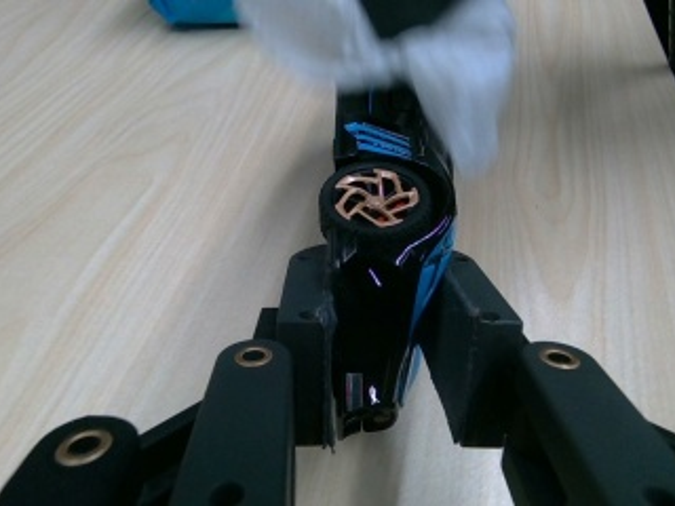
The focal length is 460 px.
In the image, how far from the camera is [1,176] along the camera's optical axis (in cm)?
18.9

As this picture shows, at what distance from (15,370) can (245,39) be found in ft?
0.694

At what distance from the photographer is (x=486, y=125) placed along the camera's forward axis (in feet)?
0.366

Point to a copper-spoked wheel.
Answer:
(374, 197)

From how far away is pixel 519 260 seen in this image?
0.164 meters

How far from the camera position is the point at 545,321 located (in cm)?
14.8

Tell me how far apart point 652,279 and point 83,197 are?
0.215 meters

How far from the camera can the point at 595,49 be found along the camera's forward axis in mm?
266

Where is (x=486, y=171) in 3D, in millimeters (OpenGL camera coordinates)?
(63, 34, -194)

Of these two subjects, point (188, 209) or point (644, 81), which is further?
point (644, 81)

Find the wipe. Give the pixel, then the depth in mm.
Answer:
(418, 49), 99 mm

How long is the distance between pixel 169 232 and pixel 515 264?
0.414ft

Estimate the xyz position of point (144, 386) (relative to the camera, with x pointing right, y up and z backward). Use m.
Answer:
(-0.056, -0.039, -0.132)

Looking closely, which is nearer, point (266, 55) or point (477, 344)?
point (477, 344)

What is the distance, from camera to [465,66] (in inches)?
3.92

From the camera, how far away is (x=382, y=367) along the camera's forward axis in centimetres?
8.5

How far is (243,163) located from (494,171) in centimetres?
10.7

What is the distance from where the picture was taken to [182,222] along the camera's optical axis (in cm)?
17.3

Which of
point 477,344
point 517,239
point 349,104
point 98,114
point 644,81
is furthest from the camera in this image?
point 644,81
